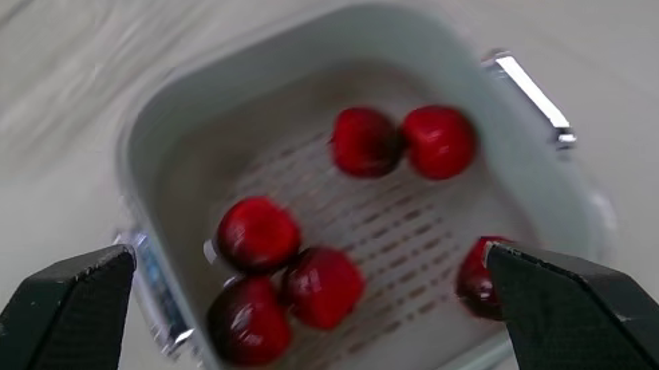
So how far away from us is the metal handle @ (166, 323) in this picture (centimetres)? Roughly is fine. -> Roughly 17 centimetres.
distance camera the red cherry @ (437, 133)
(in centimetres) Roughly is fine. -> 21 centimetres from the camera.
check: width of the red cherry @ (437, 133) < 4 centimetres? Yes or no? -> yes
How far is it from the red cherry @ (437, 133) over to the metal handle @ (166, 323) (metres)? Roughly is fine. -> I'd say 0.13 metres.
